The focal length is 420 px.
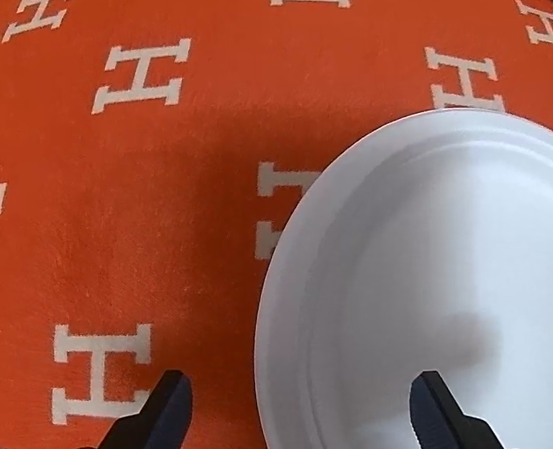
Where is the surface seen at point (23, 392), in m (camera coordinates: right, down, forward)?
(-0.115, 0.071, 0.149)

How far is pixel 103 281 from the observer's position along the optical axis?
16.5cm

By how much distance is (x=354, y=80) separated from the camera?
0.659 ft

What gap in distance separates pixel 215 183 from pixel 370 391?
110 millimetres

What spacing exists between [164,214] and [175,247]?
0.02 meters

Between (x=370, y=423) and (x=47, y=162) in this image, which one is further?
(x=47, y=162)

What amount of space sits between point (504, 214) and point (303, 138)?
103 mm

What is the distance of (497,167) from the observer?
7.08 inches

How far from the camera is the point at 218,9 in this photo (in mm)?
213

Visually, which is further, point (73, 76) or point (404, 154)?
point (73, 76)

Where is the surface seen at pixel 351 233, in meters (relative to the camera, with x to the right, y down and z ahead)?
(0.030, 0.003, 0.162)

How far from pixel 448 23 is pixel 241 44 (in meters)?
0.13

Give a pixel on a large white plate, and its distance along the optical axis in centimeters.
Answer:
(459, 330), 16.1 centimeters

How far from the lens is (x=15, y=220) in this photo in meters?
0.17

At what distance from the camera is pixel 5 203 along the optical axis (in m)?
0.17

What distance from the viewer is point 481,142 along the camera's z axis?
177 mm

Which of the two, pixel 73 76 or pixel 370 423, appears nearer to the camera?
pixel 370 423

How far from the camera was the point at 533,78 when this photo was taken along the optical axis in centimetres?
21.3
